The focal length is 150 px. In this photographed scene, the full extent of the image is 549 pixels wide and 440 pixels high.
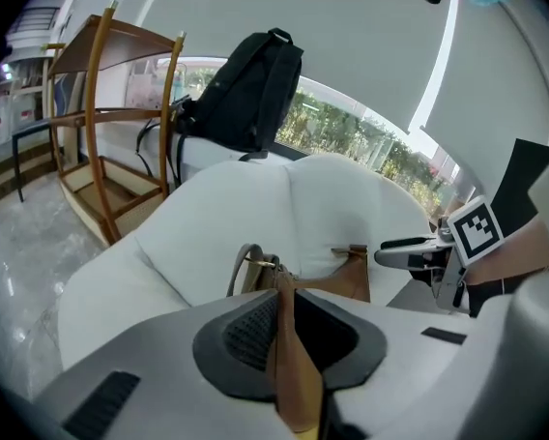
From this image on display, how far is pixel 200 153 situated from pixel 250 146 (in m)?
0.173

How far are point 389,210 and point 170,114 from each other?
71.0 centimetres

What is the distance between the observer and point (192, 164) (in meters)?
0.462

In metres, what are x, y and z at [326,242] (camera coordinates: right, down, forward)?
(0.100, 0.044, 0.268)

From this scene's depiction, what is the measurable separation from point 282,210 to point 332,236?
0.374 ft

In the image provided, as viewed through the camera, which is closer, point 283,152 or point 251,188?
point 251,188

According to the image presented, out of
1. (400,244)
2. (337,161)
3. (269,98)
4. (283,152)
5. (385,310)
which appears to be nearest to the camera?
(385,310)

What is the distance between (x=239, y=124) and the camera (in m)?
0.408

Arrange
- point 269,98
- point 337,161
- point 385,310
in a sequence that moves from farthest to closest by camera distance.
point 269,98 > point 337,161 > point 385,310

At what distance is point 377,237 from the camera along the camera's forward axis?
286 millimetres

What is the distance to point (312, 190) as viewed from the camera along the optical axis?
266 millimetres

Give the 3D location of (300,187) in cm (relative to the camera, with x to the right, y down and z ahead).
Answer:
(4.8, -6.2, 26.5)

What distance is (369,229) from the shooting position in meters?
0.281

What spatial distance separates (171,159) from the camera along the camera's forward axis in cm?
43.7

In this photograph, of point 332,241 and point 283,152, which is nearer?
point 332,241

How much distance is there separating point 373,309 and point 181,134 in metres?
0.616

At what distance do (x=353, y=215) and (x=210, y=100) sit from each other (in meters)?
0.553

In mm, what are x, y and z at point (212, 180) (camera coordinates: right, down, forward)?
(-91, -57, 200)

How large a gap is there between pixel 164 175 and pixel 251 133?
339mm

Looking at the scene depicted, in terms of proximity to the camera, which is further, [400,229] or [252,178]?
[400,229]

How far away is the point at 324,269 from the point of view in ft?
0.861

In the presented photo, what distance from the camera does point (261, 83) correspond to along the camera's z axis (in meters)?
0.378

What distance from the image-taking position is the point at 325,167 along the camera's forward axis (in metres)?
0.274
